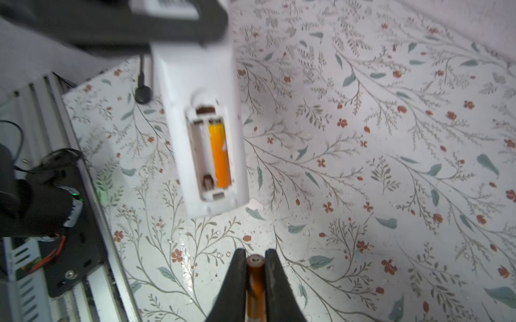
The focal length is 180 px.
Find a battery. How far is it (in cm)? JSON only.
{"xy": [217, 133], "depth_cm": 11.9}
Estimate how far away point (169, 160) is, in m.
0.296
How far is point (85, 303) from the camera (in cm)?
22.9
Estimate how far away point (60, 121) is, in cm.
34.2
